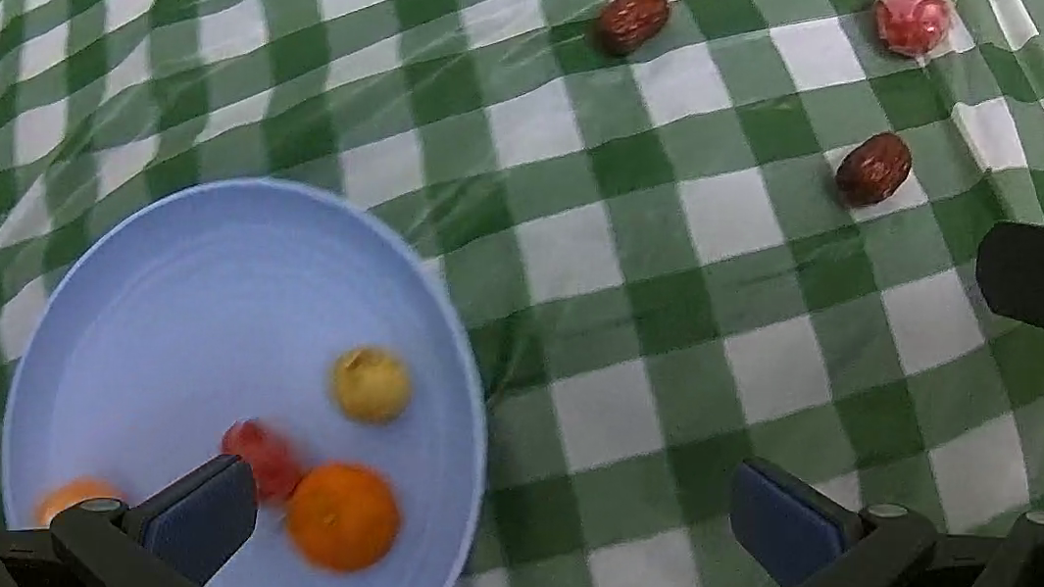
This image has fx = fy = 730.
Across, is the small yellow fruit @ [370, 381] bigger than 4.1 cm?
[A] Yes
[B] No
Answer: B
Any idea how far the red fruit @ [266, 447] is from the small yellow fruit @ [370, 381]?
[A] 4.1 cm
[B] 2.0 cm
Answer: A
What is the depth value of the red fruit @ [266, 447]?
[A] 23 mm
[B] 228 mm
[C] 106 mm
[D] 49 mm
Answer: B
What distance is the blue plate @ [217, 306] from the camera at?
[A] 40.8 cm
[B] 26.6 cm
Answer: B
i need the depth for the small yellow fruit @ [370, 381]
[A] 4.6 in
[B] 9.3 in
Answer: B
